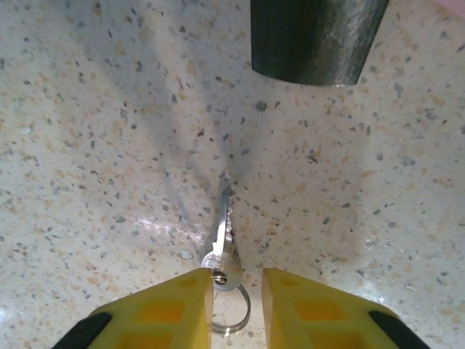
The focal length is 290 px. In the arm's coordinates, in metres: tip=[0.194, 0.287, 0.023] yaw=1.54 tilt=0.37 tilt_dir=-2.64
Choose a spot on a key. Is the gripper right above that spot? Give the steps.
Key: at (220, 243)
Spot straight below the gripper: (244, 265)
Error right in the image ≈ -0.009 m
Error up in the image ≈ 0.008 m
Image right, in the arm's axes = (cos(yaw), sin(yaw)) = (cos(1.54), sin(1.54)) = (0.031, 1.000)
Image up, in the arm's axes = (-sin(yaw), cos(yaw)) = (-1.000, 0.031)
Move = error right · image right + error up · image up = -0.009 · (0.031, 1.000) + 0.008 · (-1.000, 0.031) = (-0.008, -0.009) m
Goal = tip + move = (0.194, 0.287) + (-0.008, -0.009) = (0.186, 0.278) m
Distance to move = √((-0.008)² + (-0.009)²) = 0.012 m
Lined up (within 0.02 m)? 0.012 < 0.02, so yes
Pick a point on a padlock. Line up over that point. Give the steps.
Padlock: at (317, 40)
Spot straight below the gripper: (244, 265)
Error right in the image ≈ 0.022 m
Error up in the image ≈ 0.071 m
Image right, in the arm's axes = (cos(yaw), sin(yaw)) = (cos(1.54), sin(1.54)) = (0.031, 1.000)
Image up, in the arm's axes = (-sin(yaw), cos(yaw)) = (-1.000, 0.031)
Move = error right · image right + error up · image up = 0.022 · (0.031, 1.000) + 0.071 · (-1.000, 0.031) = (-0.070, 0.024) m
Goal = tip + move = (0.194, 0.287) + (-0.070, 0.024) = (0.124, 0.311) m
Distance to move = √((-0.070)² + 0.024²) = 0.074 m
Lined up to begin with (within 0.02 m)? 0.074 ≥ 0.02, so no
